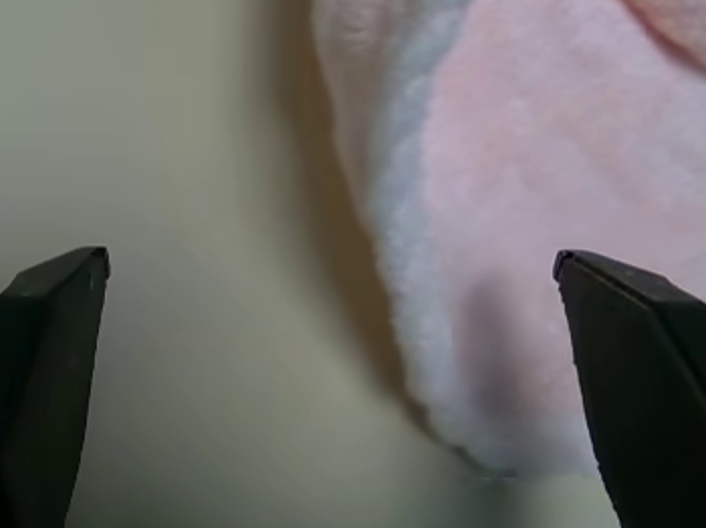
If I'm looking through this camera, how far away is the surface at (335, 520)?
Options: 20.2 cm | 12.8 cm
12.8 cm
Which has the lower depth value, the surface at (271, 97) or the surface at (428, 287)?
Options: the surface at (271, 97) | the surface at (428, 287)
the surface at (428, 287)
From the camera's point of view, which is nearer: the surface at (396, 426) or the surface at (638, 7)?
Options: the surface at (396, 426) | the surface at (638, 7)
the surface at (396, 426)
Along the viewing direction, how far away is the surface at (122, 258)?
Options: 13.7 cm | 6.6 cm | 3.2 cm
13.7 cm
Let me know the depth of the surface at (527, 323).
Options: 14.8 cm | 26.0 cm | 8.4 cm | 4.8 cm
14.8 cm
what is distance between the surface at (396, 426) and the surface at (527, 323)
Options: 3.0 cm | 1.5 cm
3.0 cm
